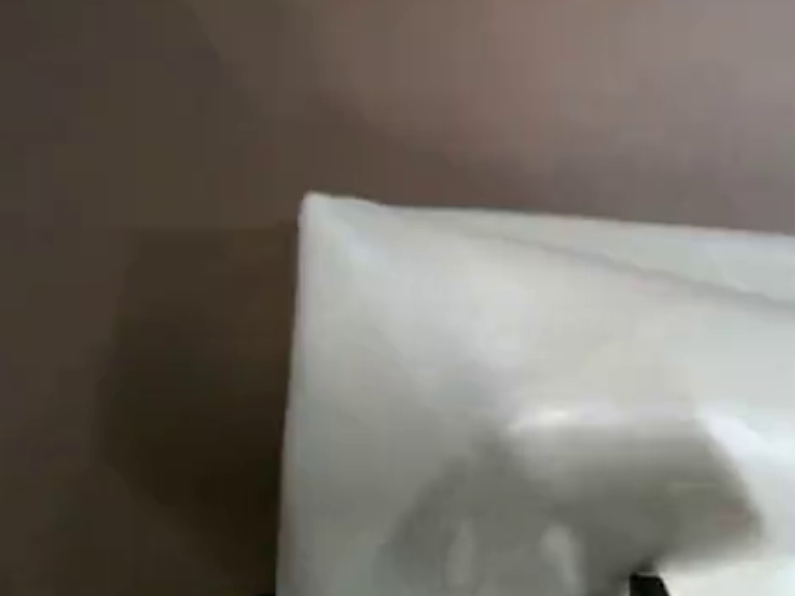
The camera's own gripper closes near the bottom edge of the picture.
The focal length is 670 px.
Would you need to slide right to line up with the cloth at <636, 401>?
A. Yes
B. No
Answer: A. Yes
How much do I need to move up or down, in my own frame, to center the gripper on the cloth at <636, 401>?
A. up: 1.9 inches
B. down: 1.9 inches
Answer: A. up: 1.9 inches
